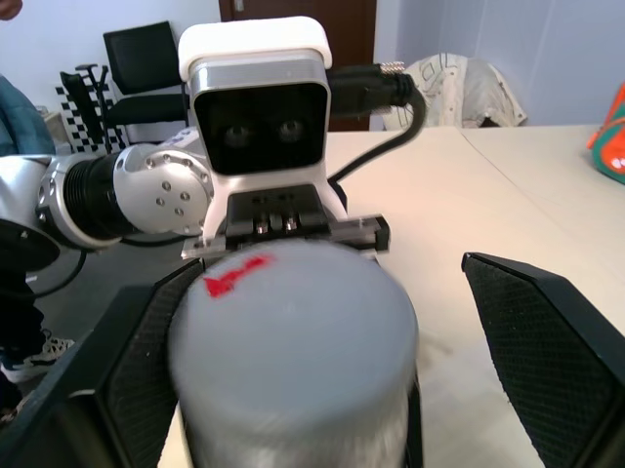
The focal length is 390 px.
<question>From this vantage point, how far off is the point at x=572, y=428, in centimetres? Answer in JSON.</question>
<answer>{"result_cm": 6.2}</answer>
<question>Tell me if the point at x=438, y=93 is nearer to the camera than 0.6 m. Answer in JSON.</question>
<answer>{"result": false}</answer>
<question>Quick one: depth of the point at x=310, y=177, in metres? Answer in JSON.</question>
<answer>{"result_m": 0.162}</answer>
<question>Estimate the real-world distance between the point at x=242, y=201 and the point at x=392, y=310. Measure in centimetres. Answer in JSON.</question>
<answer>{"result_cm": 8.8}</answer>
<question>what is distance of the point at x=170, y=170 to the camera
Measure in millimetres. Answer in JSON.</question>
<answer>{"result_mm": 236}</answer>
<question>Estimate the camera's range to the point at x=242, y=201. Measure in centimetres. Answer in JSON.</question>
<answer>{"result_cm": 15.2}</answer>
